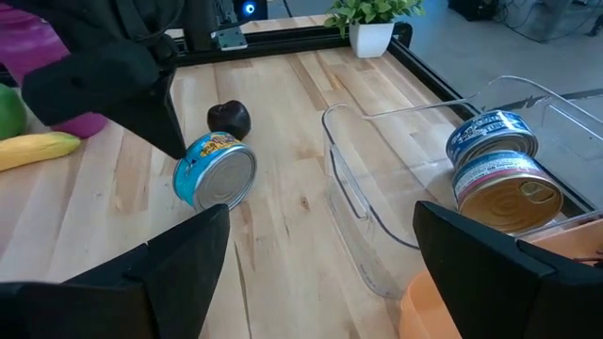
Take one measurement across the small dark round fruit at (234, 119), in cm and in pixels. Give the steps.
True size: about 5.6 cm
Edges: (208, 111), (250, 124)
Size in the image = sqrt((250 - 208)^2 + (124 - 111)^2) = 44 px
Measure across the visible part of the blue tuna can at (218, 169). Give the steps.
True size: about 7.5 cm
Edges: (193, 205), (239, 141)
Size in the image = sqrt((239 - 193)^2 + (205 - 141)^2) = 79 px
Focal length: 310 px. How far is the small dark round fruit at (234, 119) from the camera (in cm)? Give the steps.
Distance = focal length * true size / size in the image = 310 * 5.6 / 44 = 39.5 cm
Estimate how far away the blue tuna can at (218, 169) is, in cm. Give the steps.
Distance = focal length * true size / size in the image = 310 * 7.5 / 79 = 29.4 cm
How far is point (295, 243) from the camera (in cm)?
31.3
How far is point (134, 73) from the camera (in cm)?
15.8
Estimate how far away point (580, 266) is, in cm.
6.4
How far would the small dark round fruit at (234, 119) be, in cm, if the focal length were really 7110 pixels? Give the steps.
Distance = focal length * true size / size in the image = 7110 * 5.6 / 44 = 904.9 cm
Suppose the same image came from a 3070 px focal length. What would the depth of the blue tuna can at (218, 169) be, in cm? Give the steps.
Distance = focal length * true size / size in the image = 3070 * 7.5 / 79 = 291.5 cm
